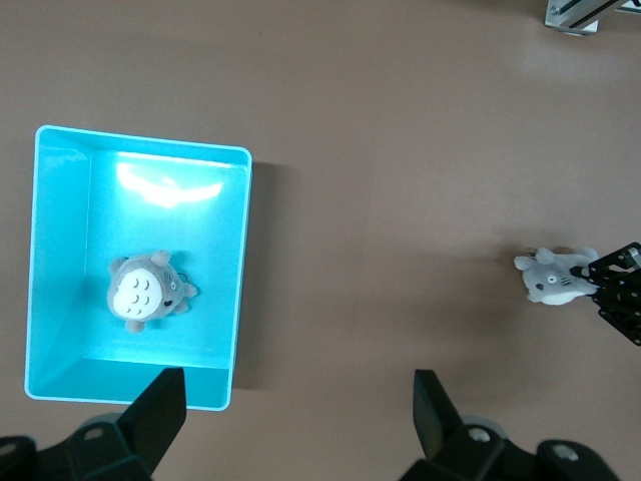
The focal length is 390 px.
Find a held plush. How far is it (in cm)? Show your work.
Position in the image: (545, 277)
Opposite edges: (555, 253), (555, 305)
Size in the image = 305 − 253 = 52 px
True size ≈ 7.2 cm
Depth = focal length × true size ÷ size in the image = 390 × 7.2 ÷ 52 = 54.0 cm
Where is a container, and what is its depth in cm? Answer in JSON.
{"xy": [65, 251], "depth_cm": 50.0}
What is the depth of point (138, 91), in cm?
53.0
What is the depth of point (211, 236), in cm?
55.5
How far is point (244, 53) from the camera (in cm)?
53.6
